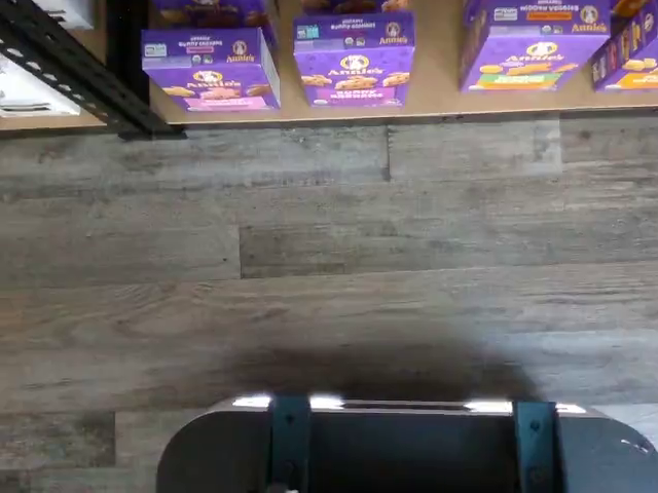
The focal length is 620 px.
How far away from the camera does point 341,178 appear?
96.7cm

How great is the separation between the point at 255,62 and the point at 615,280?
0.615 m

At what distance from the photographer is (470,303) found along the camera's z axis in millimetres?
941

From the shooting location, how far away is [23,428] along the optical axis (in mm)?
956

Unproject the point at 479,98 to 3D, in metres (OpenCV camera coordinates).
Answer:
(0.205, -0.231, 0.899)

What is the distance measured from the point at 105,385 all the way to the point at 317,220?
413 millimetres

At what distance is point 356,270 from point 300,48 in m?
0.362

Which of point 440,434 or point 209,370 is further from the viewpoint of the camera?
point 209,370

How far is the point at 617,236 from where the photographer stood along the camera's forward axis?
3.092 feet

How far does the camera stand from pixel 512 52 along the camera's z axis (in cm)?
74.5

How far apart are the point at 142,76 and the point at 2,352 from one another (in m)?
0.479

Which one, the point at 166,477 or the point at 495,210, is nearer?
the point at 166,477

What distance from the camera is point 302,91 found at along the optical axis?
35.76 inches

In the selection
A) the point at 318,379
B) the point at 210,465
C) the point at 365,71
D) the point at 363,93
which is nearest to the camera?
the point at 210,465

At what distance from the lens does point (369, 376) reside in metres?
0.939

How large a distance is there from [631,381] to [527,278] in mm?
210

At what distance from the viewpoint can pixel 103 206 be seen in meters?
0.982

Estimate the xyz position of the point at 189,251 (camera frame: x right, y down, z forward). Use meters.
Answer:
(-0.232, -0.010, 0.970)

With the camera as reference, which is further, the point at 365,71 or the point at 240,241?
the point at 240,241

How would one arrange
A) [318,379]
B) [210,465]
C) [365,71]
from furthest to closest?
[318,379]
[365,71]
[210,465]

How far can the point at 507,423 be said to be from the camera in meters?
0.607

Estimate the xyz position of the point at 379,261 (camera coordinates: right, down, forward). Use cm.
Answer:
(6.5, 0.6, 95.2)

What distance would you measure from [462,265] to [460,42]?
32.6cm
